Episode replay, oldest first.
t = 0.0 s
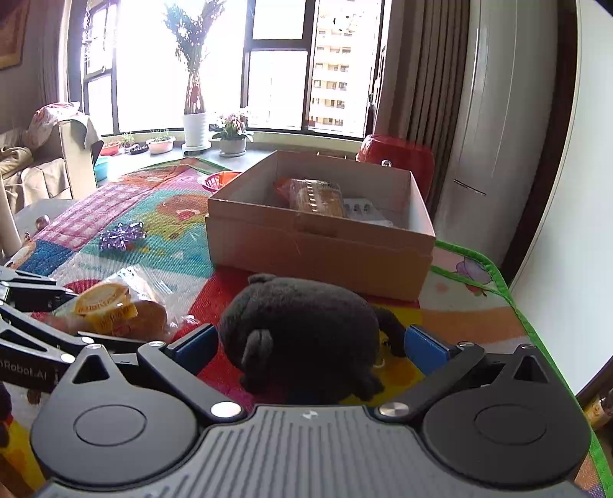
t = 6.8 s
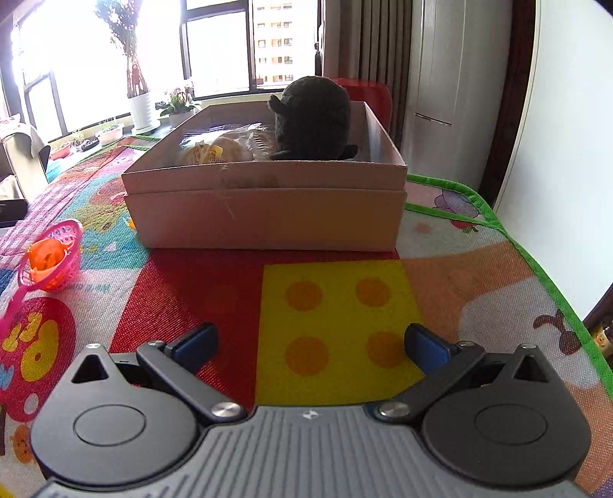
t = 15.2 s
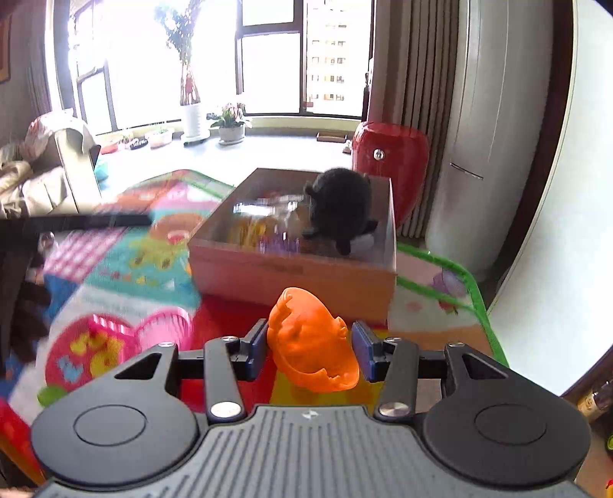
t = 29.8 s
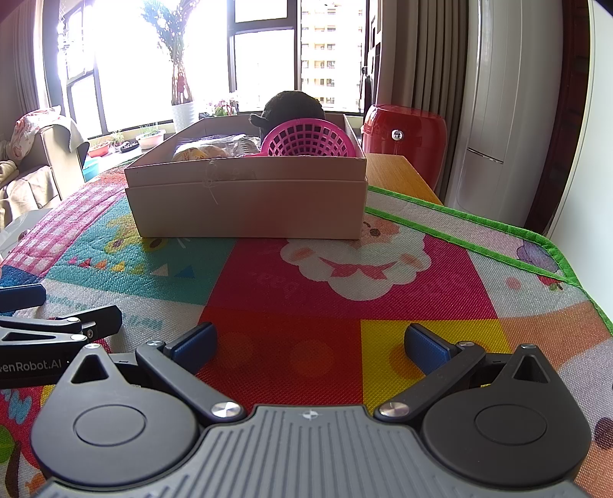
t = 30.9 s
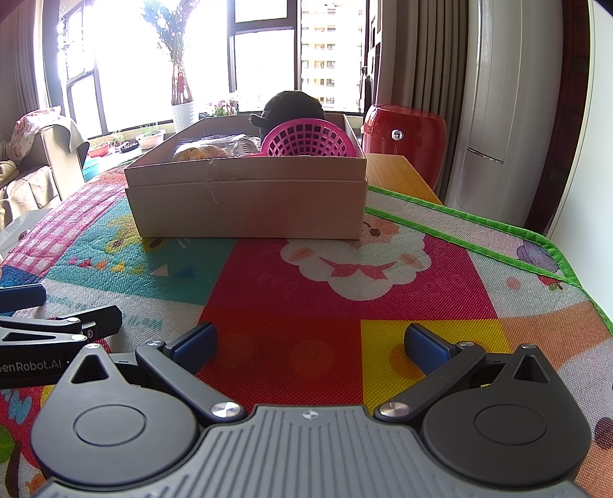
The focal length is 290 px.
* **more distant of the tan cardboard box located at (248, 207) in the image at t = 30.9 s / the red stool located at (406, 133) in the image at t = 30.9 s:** red stool
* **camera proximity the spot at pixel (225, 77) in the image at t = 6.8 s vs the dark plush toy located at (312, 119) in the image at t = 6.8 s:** dark plush toy located at (312, 119) in the image at t = 6.8 s
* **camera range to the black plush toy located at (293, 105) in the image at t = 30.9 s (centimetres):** 25.1
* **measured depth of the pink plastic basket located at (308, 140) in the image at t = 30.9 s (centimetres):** 24.8
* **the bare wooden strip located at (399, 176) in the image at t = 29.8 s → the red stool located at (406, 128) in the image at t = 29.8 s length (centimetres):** 44.7
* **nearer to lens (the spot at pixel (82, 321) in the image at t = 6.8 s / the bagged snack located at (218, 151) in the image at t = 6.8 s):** spot at pixel (82, 321) in the image at t = 6.8 s
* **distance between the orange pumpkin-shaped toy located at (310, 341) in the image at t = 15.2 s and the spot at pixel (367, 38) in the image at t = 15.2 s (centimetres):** 302.2
